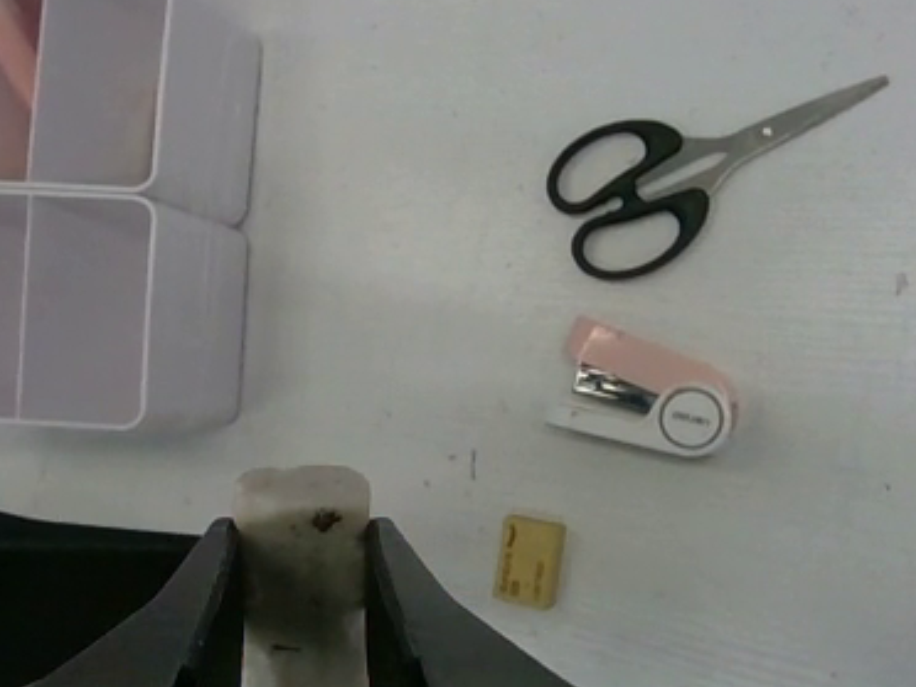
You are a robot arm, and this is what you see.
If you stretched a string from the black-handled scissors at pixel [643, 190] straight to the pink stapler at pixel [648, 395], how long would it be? ~3.2 in.
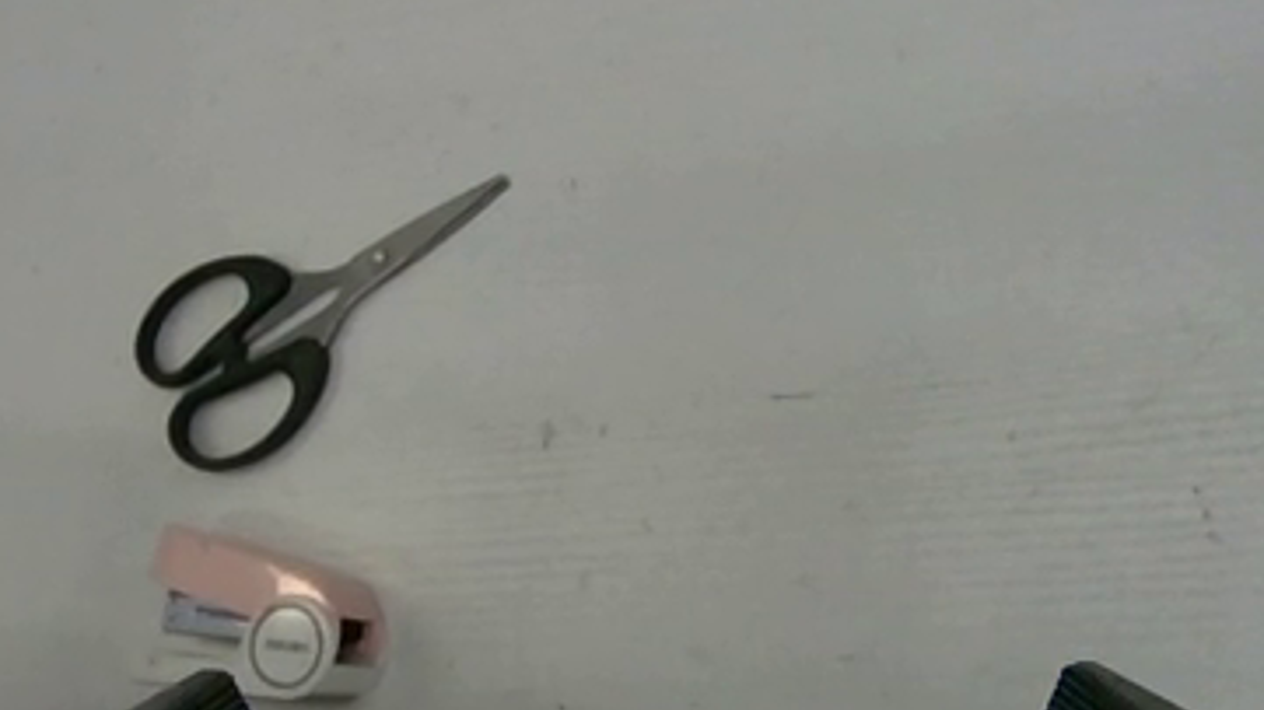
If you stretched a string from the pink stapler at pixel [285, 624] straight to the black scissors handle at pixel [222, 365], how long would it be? ~3.4 in.
